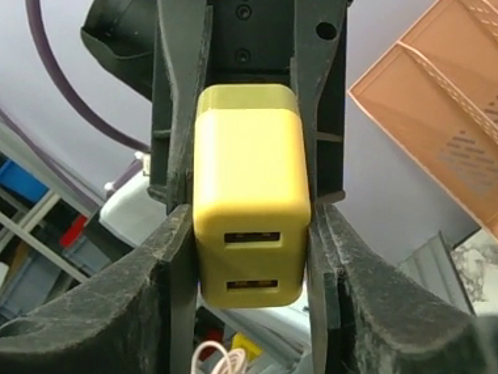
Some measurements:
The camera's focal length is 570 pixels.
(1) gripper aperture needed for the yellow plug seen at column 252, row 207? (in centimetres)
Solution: 2.5 centimetres
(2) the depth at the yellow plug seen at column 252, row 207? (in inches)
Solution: 4.7 inches
